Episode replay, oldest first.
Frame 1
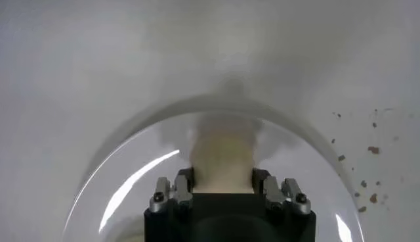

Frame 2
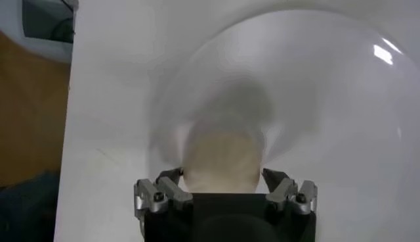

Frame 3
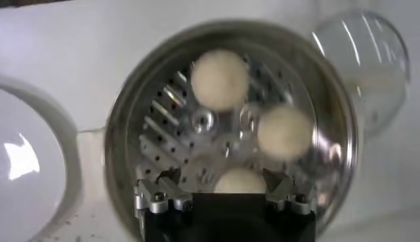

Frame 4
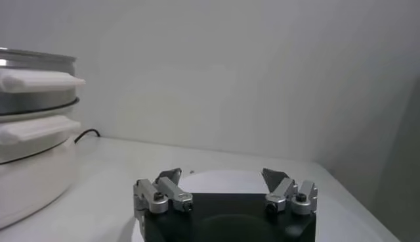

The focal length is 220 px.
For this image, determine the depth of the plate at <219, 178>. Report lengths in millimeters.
407
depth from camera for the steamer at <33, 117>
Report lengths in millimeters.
268
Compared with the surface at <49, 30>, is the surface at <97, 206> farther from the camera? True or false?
False.
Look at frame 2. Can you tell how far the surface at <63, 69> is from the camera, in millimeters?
887
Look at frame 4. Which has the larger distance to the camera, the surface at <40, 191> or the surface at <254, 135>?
surface at <254, 135>
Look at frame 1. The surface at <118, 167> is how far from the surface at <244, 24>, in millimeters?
216
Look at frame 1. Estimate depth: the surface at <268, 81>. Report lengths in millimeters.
255
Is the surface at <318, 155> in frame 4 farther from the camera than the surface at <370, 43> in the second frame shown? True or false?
True.
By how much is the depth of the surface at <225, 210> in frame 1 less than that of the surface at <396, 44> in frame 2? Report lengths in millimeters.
91
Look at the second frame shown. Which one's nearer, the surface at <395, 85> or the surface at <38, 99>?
surface at <395, 85>
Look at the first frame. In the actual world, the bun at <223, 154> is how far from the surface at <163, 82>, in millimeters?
107
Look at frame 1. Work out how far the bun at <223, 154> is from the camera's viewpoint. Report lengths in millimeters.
247
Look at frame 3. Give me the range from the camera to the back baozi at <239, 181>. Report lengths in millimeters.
333
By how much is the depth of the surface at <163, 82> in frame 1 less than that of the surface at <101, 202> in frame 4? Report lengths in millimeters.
89
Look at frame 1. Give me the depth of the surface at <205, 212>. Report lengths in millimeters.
147
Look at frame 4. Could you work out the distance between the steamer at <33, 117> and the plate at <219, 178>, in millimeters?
298
